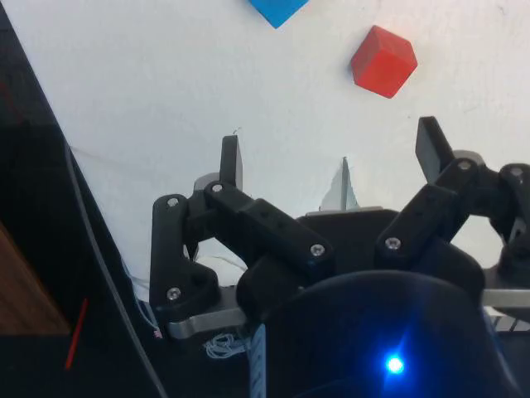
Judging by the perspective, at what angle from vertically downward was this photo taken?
Approximately 46°
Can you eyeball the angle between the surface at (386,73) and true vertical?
Approximately 88°
